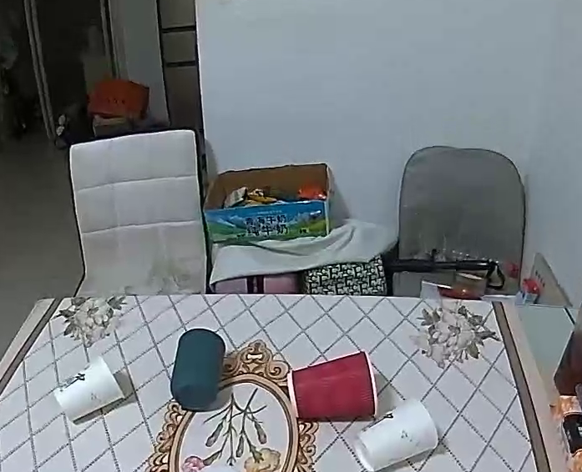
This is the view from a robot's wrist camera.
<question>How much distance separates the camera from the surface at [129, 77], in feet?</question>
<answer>12.7 ft.</answer>
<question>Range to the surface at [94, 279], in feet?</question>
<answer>5.1 ft.</answer>
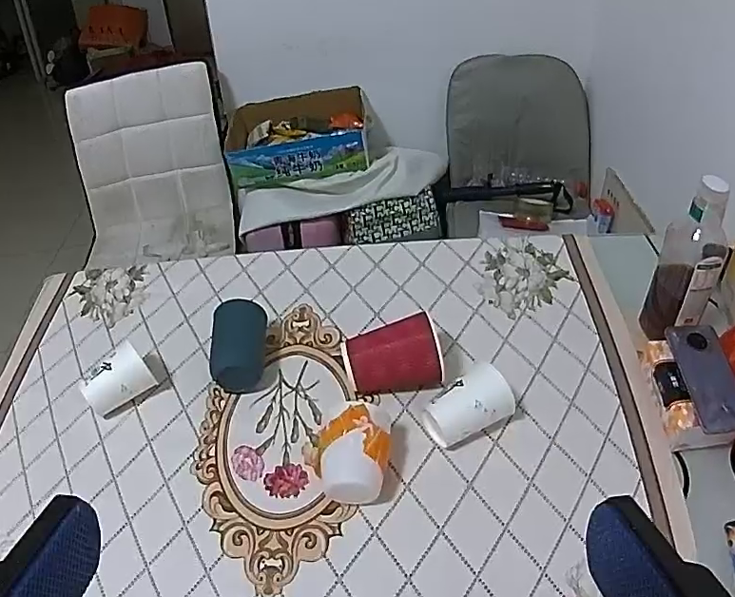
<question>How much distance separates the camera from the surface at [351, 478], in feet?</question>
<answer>1.9 ft.</answer>
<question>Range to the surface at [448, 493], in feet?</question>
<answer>2.0 ft.</answer>
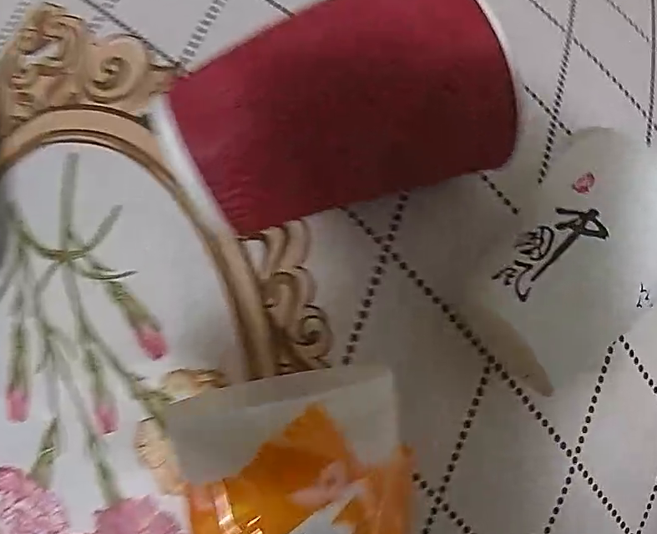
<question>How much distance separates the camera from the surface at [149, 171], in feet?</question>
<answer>0.8 ft.</answer>
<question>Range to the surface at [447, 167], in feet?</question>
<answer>0.7 ft.</answer>
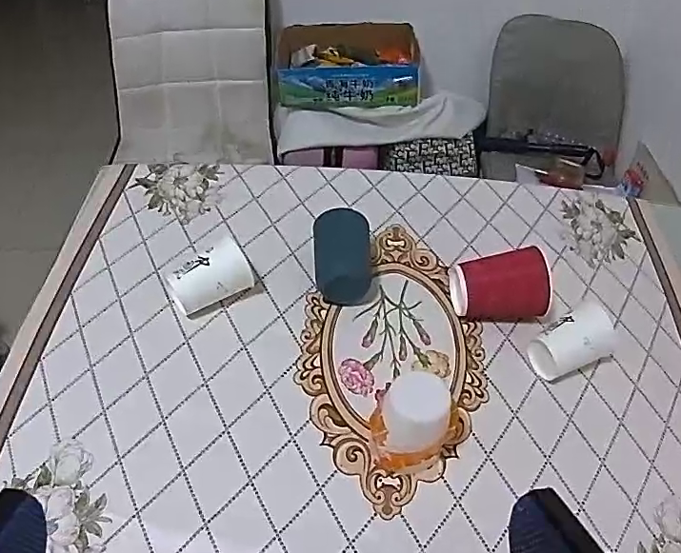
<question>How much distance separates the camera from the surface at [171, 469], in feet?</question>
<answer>1.8 ft.</answer>
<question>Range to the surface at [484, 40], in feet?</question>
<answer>5.0 ft.</answer>
